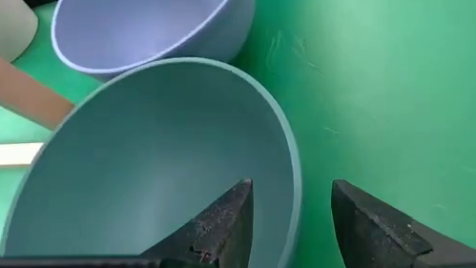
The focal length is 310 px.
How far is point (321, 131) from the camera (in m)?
0.199
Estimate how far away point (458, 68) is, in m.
0.190
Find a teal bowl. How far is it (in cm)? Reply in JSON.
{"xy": [178, 131], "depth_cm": 19.1}
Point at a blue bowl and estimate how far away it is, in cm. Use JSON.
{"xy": [142, 12], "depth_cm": 25.8}
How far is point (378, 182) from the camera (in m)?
0.176
